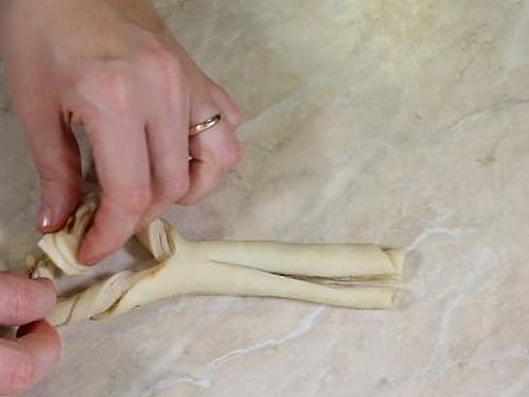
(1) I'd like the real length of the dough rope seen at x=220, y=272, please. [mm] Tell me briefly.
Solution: The physical length of the dough rope seen at x=220, y=272 comes to roughly 200 millimeters.
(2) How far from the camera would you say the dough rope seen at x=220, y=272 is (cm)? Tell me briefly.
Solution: From the lens, the dough rope seen at x=220, y=272 is about 76.0 centimeters away.
